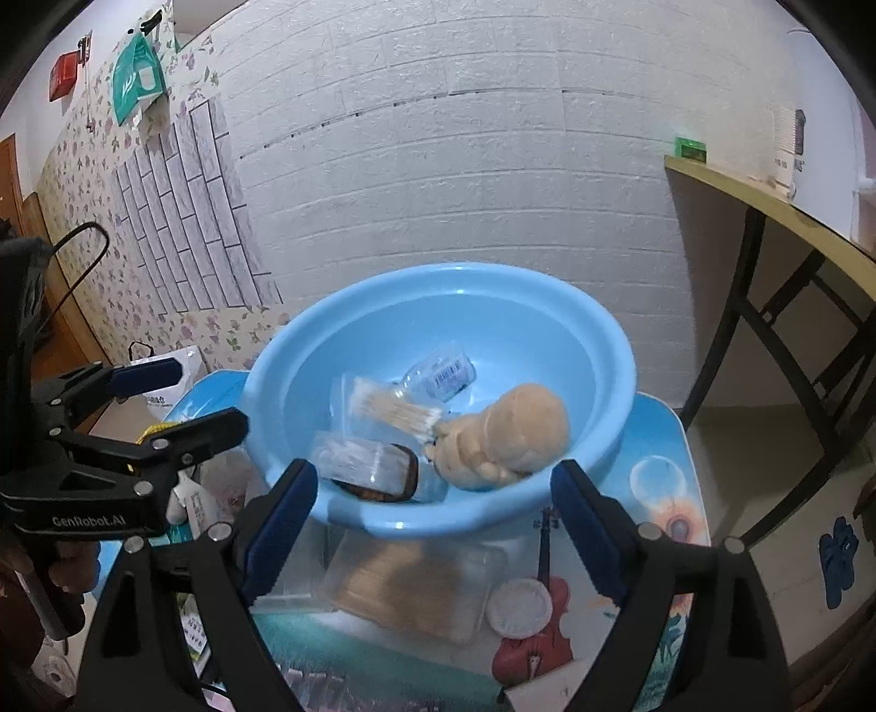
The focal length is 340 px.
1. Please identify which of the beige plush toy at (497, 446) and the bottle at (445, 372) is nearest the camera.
The beige plush toy.
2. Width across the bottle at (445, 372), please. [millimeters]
39mm.
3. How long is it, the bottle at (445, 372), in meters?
0.063m.
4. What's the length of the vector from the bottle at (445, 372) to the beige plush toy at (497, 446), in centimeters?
13.1cm.
